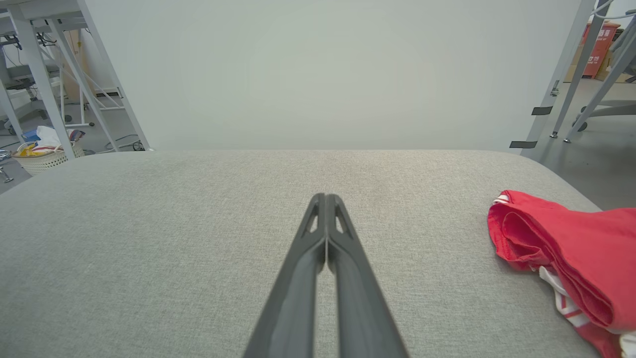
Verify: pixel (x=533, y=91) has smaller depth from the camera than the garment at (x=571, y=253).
no
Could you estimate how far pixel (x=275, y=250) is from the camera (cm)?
28.0cm
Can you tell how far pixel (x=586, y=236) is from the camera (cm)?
24.0cm
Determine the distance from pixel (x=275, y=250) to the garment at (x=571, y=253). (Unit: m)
0.291m
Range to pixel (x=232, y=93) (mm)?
698mm
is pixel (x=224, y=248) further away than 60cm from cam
no
